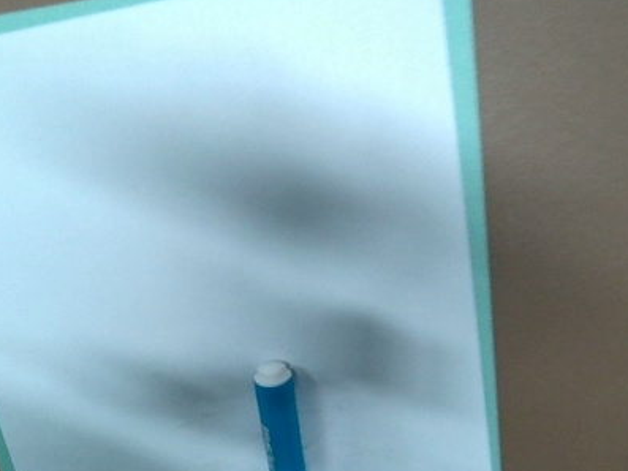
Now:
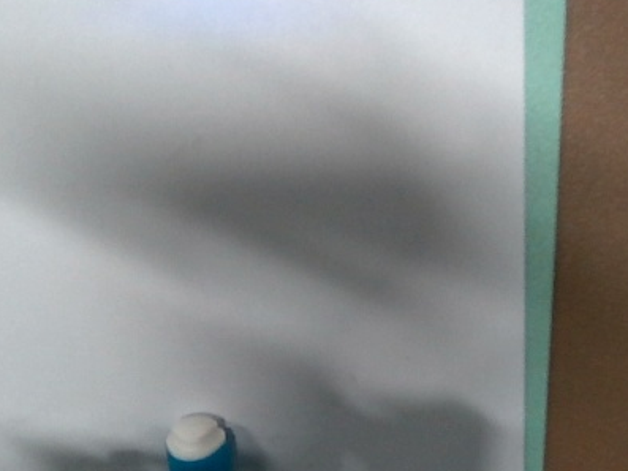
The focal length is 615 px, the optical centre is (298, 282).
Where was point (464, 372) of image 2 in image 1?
[438, 318]
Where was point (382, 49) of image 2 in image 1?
[368, 126]
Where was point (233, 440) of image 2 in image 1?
[296, 376]
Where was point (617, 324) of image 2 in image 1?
[531, 279]
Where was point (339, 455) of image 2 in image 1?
[364, 380]
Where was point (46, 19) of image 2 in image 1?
[165, 125]
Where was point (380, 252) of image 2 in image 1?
[379, 247]
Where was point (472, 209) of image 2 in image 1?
[432, 215]
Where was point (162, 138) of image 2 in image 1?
[239, 189]
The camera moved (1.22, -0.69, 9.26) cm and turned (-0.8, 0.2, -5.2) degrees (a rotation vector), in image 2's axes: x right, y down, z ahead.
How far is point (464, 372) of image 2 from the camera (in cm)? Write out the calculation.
Match in image 1: (438, 318)
Lens distortion: small
With the camera's turn undone = (438, 318) rotated by (0.8, -0.2, 5.2) degrees = (432, 322)
Disparity in y = 322 - 372 = -50 px
Pixels from centre = 322 - 282 = 40 px
Depth = (focal length * move down - pixels from centre * move ahead) / disparity = (615 * (-0.69) - 40 * 9.26) / (-50) = (-424.35 - 370.4) / (-50) = -794.75 / (-50) = 15.9 cm
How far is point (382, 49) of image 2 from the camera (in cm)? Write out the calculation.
Match in image 1: (368, 126)
Lens distortion: small
With the camera's turn undone = (368, 126) rotated by (0.8, -0.2, 5.2) degrees = (380, 124)
Disparity in y = 124 - 49 = 75 px
Pixels from centre = 124 - 282 = -158 px
Depth = (focal length * move down - pixels from centre * move ahead) / disparity = (615 * (-0.69) - (-158) * 9.26) / 75 = (-424.35 - (-1463.08)) / 75 = 1038.73 / 75 = 13.8 cm
